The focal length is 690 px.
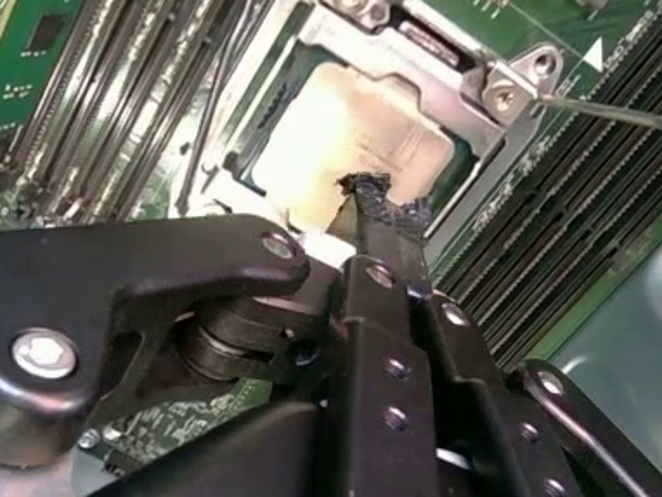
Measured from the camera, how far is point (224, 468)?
7.2 centimetres

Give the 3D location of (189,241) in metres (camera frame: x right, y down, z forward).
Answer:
(-0.021, -0.001, 0.103)

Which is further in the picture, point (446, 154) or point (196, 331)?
point (446, 154)

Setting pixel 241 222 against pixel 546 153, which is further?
pixel 546 153

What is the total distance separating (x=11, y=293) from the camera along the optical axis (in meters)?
0.074

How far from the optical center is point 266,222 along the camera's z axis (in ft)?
0.392

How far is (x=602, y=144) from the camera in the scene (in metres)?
0.186

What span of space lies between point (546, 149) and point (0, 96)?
0.452 feet

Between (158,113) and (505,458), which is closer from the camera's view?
(505,458)

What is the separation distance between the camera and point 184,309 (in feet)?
0.349

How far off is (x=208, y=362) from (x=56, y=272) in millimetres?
33

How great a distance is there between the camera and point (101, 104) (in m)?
0.180

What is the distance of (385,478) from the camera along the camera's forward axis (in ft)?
0.233

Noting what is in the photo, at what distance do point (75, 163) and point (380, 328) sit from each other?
11.8 cm

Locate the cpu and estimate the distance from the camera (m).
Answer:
(331, 127), 0.178 m

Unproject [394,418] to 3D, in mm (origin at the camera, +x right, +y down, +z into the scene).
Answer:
(8, 21, 84)

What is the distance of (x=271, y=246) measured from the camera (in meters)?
0.114

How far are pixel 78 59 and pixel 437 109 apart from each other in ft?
0.299
